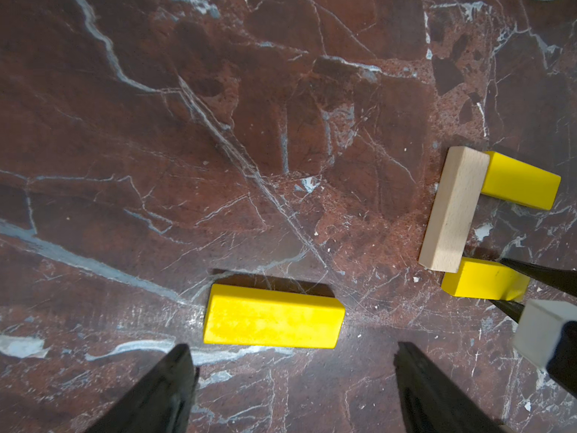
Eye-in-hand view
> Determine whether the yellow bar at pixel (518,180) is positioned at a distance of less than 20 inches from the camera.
Yes
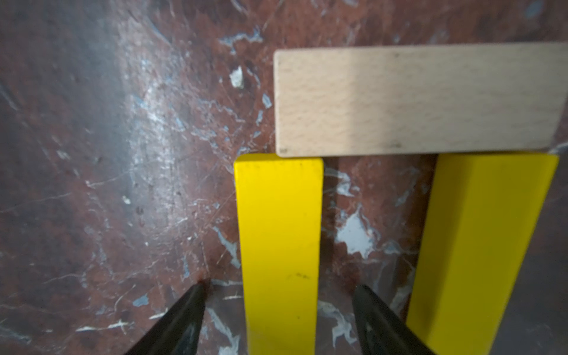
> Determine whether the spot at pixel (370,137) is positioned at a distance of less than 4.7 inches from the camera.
Yes
